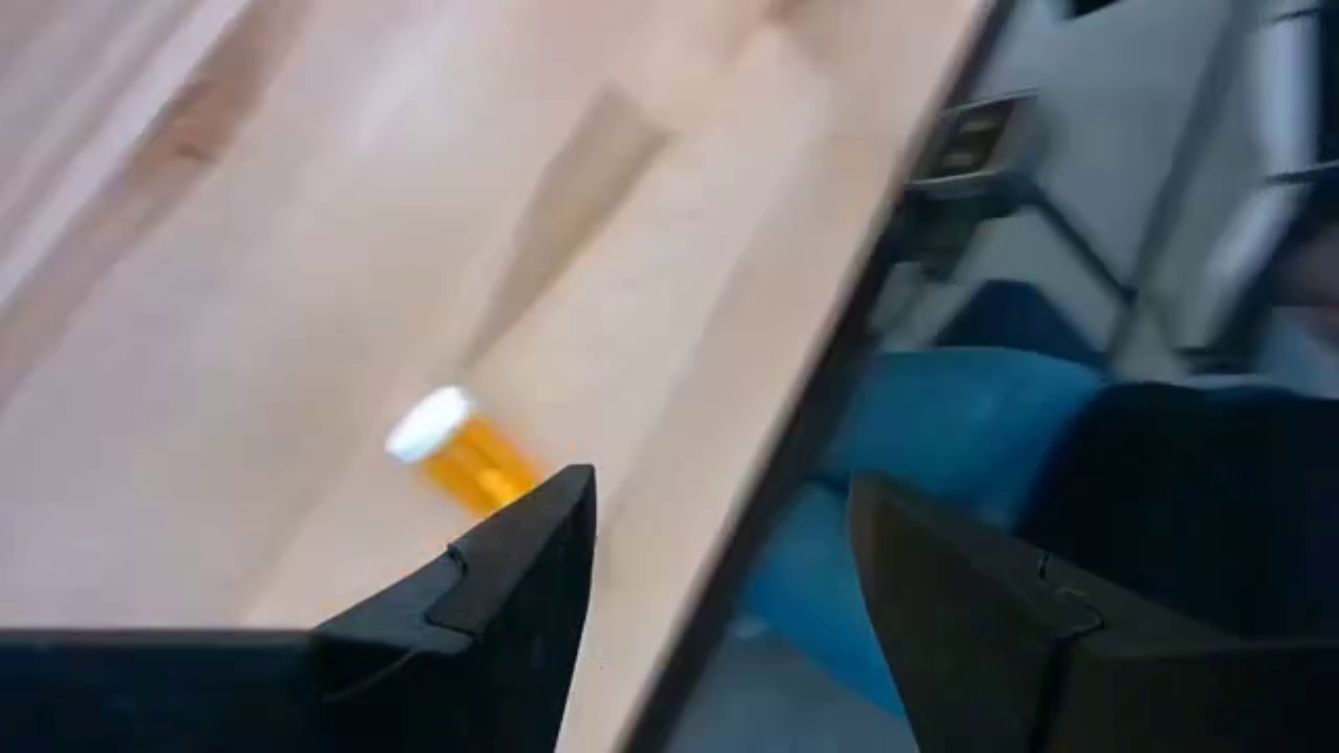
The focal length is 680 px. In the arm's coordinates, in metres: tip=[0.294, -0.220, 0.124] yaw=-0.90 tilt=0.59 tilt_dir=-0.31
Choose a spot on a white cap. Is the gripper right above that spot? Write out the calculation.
White cap: at (425, 429)
Spot straight below the gripper: (506, 428)
Offset right in the image ≈ -0.026 m
Offset up in the image ≈ 0.001 m
Image right, in the arm's axes = (cos(yaw), sin(yaw)) = (cos(-0.90), sin(-0.90)) = (0.622, -0.783)
Image up, in the arm's axes = (-sin(yaw), cos(yaw)) = (0.783, 0.622)
Move = offset right × image right + offset up × image up = -0.026 × (0.622, -0.783) + 0.001 × (0.783, 0.622) = (-0.015, 0.021) m
Target = tip + move = (0.294, -0.220) + (-0.015, 0.021) = (0.279, -0.199) m
Distance to move = √((-0.015)² + 0.021²) = 0.026 m
Lined up (within 0.02 m)? 0.026 ≥ 0.02, so no
